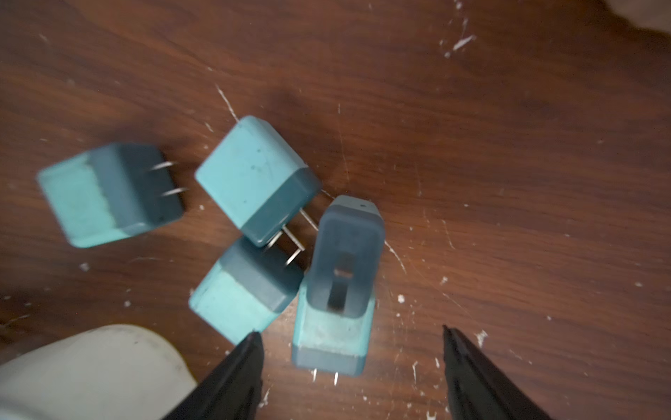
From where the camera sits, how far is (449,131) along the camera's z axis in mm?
121

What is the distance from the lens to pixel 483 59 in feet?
0.37

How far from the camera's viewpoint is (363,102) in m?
0.12

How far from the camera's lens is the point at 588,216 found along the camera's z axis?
0.412 feet

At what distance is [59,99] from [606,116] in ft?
0.92

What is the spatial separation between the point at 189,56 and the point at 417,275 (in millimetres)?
163

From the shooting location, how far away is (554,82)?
0.11 m

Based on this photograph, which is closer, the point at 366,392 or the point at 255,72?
the point at 255,72

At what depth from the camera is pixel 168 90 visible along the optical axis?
123 millimetres

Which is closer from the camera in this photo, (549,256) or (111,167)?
(111,167)

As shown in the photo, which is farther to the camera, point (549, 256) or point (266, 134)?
point (549, 256)

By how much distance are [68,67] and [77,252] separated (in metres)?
0.10

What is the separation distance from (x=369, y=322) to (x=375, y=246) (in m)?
0.05

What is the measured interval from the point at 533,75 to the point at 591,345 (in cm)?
15.3

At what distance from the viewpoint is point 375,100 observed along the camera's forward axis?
11.9cm

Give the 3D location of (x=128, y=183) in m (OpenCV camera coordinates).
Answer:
(-0.094, -0.011, 0.109)

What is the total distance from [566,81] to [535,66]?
17 mm

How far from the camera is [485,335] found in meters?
0.14

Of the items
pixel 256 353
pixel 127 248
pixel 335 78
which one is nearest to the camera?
pixel 256 353

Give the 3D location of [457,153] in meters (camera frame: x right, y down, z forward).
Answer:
(0.064, -0.027, 0.123)

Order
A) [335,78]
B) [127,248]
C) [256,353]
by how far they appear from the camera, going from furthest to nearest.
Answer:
[127,248]
[335,78]
[256,353]

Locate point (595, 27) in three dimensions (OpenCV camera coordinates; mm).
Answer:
(120, -79, 108)

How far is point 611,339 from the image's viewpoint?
0.459ft
